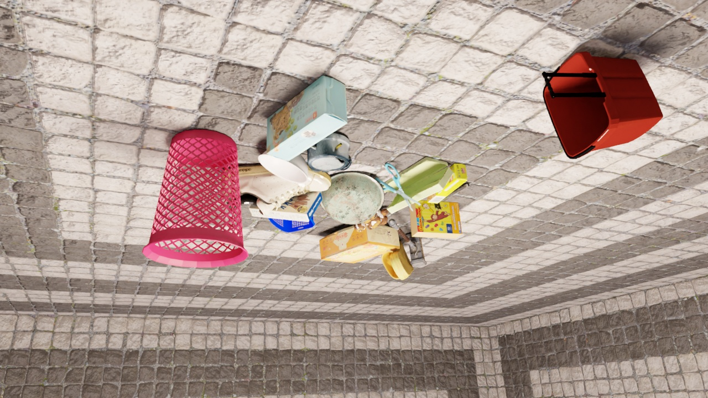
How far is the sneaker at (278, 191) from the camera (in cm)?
110.8
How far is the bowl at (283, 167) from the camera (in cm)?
102.8
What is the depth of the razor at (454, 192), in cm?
126.7
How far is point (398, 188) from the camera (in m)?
1.150
